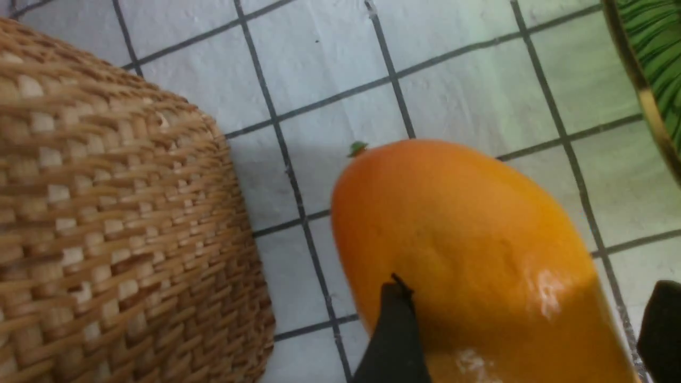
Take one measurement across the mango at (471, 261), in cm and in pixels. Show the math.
True size ≈ 6.2 cm
Endpoints: (341, 261), (592, 261)
Size in pixels = 592 − 341 = 251 px
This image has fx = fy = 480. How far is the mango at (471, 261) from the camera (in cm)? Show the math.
Depth = focal length × true size / size in pixels = 480 × 6.2 / 251 = 11.9 cm
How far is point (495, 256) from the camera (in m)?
0.107
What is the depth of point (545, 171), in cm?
17.6
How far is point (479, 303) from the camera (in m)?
0.106
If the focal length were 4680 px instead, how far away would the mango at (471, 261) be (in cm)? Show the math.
Depth = focal length × true size / size in pixels = 4680 × 6.2 / 251 = 115.6 cm
